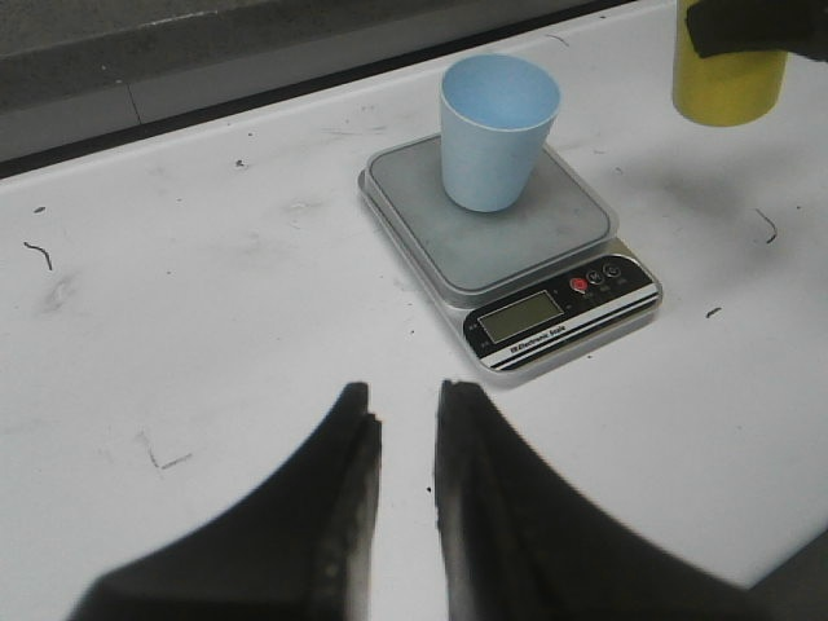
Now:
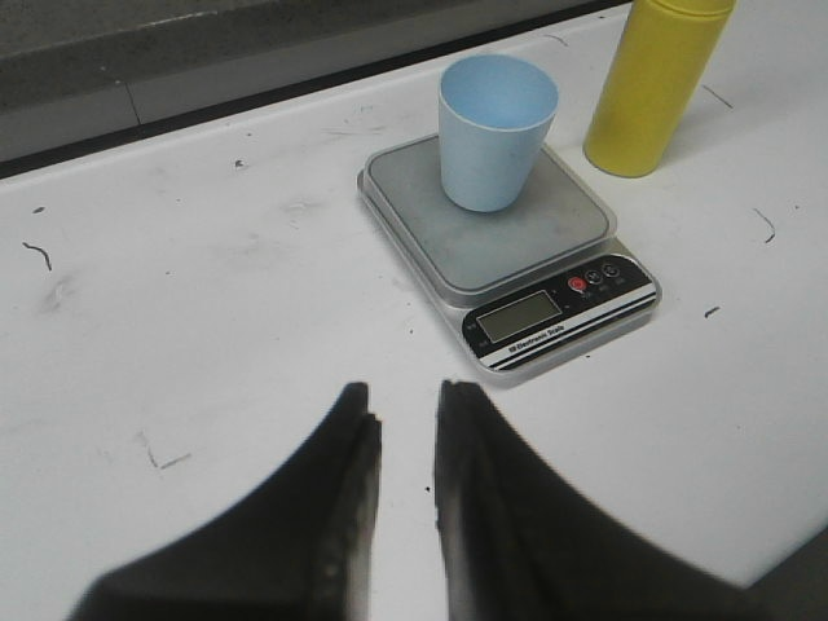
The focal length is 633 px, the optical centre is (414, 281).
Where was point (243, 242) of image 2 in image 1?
[244, 242]
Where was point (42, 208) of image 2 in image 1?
[42, 208]
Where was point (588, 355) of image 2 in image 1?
[589, 355]
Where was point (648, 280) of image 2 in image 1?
[650, 280]
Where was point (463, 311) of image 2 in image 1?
[465, 311]
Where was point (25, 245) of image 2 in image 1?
[26, 244]
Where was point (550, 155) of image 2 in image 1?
[551, 156]
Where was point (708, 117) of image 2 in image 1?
hidden
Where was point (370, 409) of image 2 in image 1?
[370, 409]
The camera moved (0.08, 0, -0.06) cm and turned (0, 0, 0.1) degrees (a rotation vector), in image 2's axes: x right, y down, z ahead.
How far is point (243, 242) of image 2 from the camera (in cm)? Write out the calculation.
Match in image 1: (244, 242)
Lens distortion: small
Without the rotation = (244, 242) rotated by (0, 0, -0.1) degrees = (244, 242)
Parallax in x = 244 − 243 = 1 px, too small to triangulate
Depth ≈ 46.2 cm
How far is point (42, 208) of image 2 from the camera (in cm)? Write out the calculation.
Match in image 1: (42, 208)
Lens distortion: small
Without the rotation = (42, 208) rotated by (0, 0, -0.1) degrees = (42, 209)
Parallax in y = 209 − 208 = 1 px, too small to triangulate
Depth ≈ 46.9 cm
